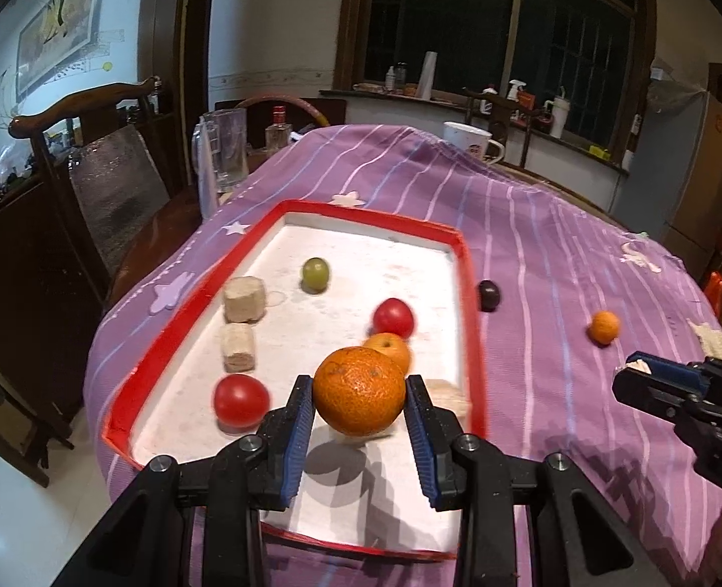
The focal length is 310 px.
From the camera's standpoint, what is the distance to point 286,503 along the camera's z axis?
0.062m

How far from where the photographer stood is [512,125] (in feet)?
4.407

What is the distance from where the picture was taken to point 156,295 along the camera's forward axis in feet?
0.883

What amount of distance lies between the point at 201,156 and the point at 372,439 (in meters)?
0.381

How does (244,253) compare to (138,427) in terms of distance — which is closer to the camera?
(138,427)

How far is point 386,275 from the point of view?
0.935 ft

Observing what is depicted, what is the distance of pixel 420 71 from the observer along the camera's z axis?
135.4cm

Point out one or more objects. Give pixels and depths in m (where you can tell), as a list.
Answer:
- glass mug (223,148)
- red-rimmed white tray (471,307): 0.228 m
- wooden chair (106,165)
- beige towel (715,342)
- bottle (278,133): 0.594 m
- green fruit (316,274): 0.249 m

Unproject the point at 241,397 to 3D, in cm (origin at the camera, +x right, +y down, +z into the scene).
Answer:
(-6.3, 5.4, 14.8)

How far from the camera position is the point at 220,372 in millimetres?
188

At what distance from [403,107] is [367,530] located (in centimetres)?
174.3

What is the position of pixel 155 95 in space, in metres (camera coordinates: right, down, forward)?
(-0.928, -0.909, 0.948)

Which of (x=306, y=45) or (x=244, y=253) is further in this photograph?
(x=306, y=45)

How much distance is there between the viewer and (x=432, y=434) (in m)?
0.081

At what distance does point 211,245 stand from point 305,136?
0.929 ft

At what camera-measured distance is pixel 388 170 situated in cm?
47.1

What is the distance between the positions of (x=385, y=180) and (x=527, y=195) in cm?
30.1

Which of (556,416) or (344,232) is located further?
(344,232)
